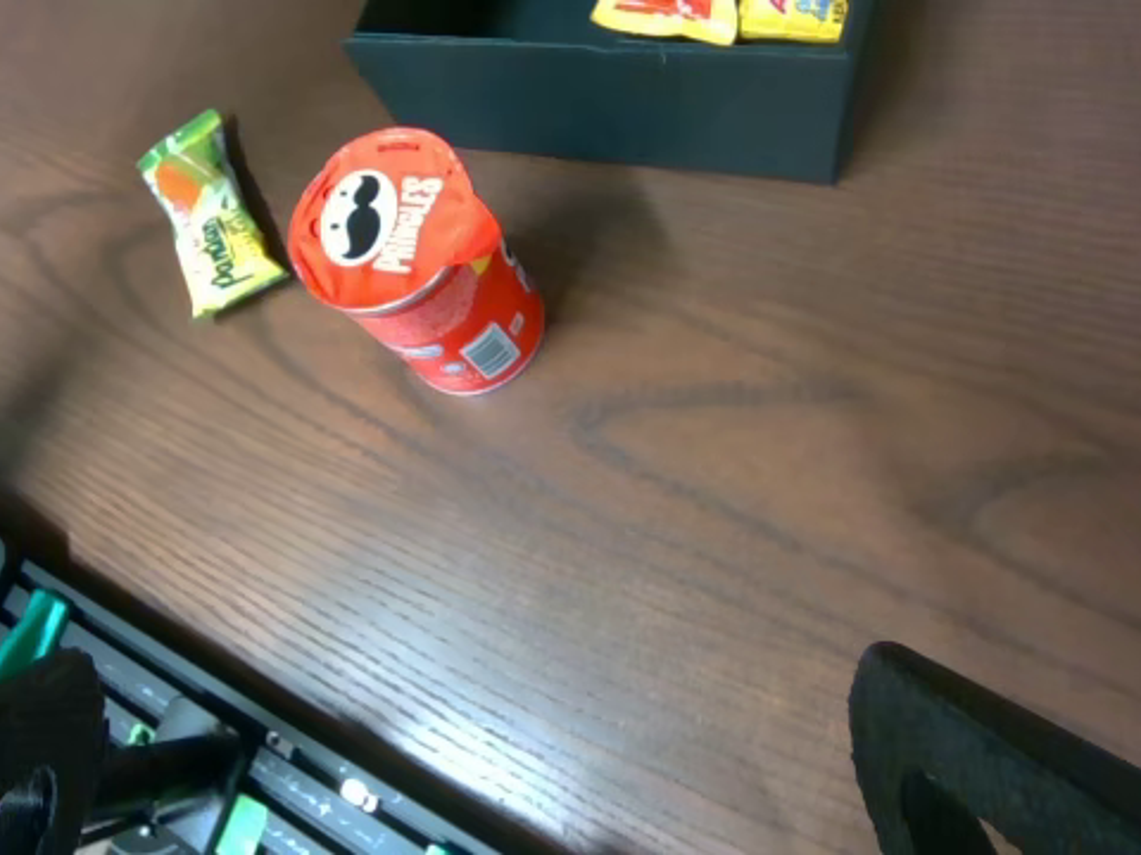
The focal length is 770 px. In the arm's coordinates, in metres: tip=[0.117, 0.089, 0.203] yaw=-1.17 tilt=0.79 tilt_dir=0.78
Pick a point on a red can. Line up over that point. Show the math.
Red can: pixel (402, 257)
Where the gripper would land: (670, 674)
Offset right in the image ≈ -0.067 m
Offset up in the image ≈ 0.136 m
Image right, in the arm's axes = (cos(yaw), sin(yaw)) = (cos(-1.17), sin(-1.17)) = (0.390, -0.921)
Image up, in the arm's axes = (-sin(yaw), cos(yaw)) = (0.921, 0.390)
Move = offset right · image right + offset up · image up = -0.067 · (0.390, -0.921) + 0.136 · (0.921, 0.390) = (0.099, 0.115) m
Target = tip + move = (0.117, 0.089) + (0.099, 0.115) = (0.216, 0.204) m
Distance to move = √(0.099² + 0.115²) = 0.152 m
Already lined up (within 0.02 m)? 0.152 ≥ 0.02, so no
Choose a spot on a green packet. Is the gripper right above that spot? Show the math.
Green packet: pixel (184, 167)
Where the gripper would land: (670, 674)
Offset right in the image ≈ -0.240 m
Offset up in the image ≈ 0.264 m
Image right, in the arm's axes = (cos(yaw), sin(yaw)) = (cos(-1.17), sin(-1.17)) = (0.390, -0.921)
Image up, in the arm's axes = (-sin(yaw), cos(yaw)) = (0.921, 0.390)
Move = offset right · image right + offset up · image up = -0.240 · (0.390, -0.921) + 0.264 · (0.921, 0.390) = (0.150, 0.324) m
Target = tip + move = (0.117, 0.089) + (0.150, 0.324) = (0.267, 0.413) m
Distance to move = √(0.150² + 0.324²) = 0.357 m
Lined up (within 0.02 m)? 0.357 ≥ 0.02, so no
